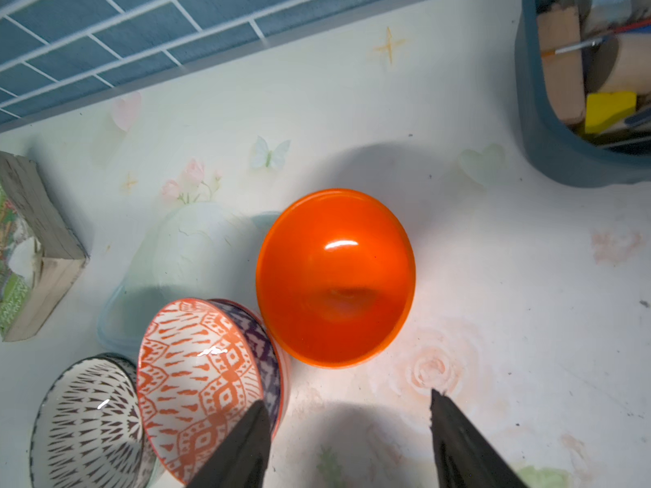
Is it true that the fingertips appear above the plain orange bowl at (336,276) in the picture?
no
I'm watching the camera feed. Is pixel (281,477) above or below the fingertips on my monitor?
below
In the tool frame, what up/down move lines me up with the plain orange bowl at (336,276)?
1.3 inches down
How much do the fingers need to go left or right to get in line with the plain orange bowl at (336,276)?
0.3 inches to the left
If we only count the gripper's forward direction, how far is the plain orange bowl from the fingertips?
approx. 5.3 inches
